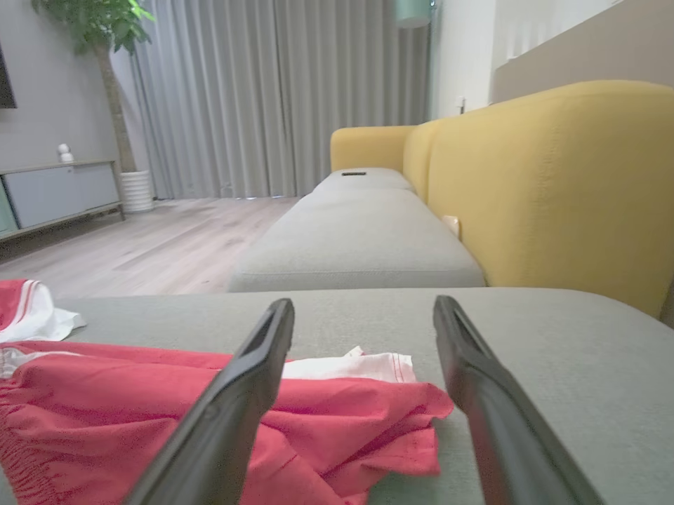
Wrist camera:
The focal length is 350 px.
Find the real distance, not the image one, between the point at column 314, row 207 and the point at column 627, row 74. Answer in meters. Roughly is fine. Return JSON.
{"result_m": 0.9}
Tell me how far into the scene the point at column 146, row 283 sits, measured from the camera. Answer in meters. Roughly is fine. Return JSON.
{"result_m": 1.7}
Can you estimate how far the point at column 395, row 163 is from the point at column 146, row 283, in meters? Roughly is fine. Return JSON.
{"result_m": 2.1}
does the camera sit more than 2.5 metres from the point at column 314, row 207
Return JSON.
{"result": false}
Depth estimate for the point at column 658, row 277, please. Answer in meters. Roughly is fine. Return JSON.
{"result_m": 0.6}
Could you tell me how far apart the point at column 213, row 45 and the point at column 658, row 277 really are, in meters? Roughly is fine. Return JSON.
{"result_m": 4.2}
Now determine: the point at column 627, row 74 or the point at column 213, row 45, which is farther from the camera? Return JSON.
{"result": "point at column 213, row 45"}
